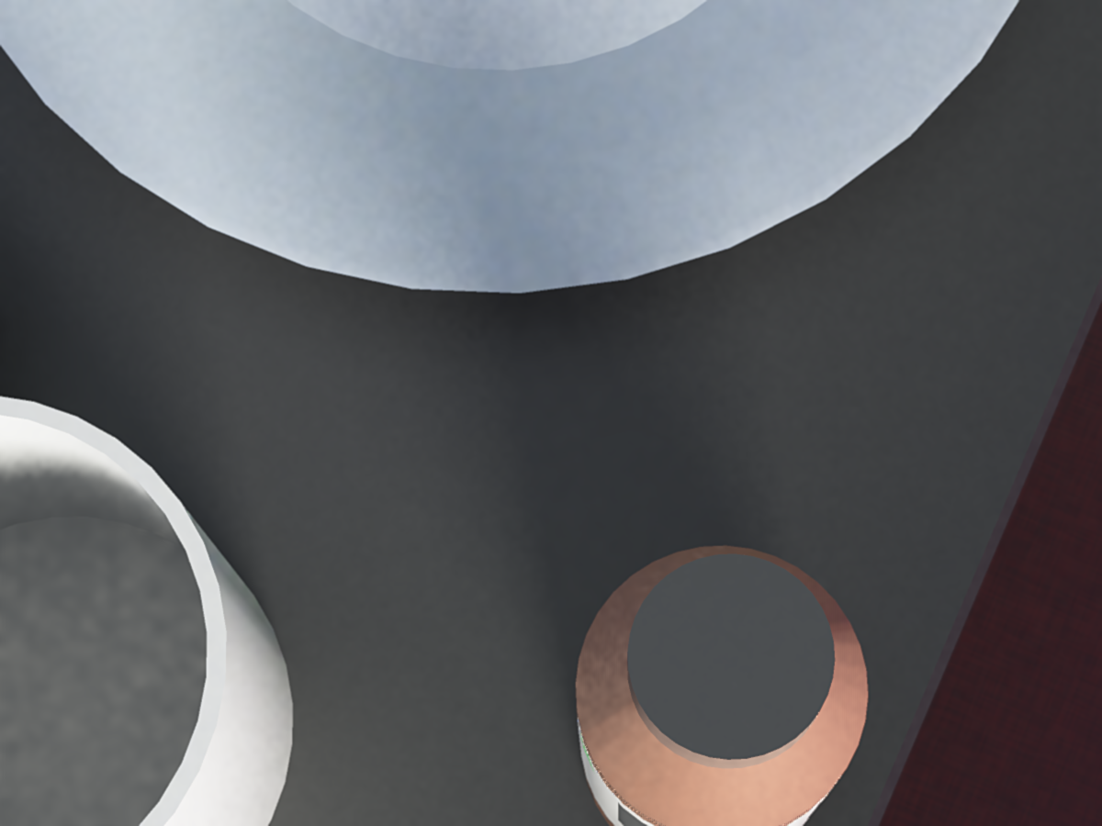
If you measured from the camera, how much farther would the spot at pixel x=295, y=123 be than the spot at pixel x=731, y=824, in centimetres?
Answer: Approximately 11.0 cm
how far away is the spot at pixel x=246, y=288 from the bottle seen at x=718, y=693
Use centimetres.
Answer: Approximately 17.9 cm
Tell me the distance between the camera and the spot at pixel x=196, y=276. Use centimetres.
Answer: Approximately 55.3 cm
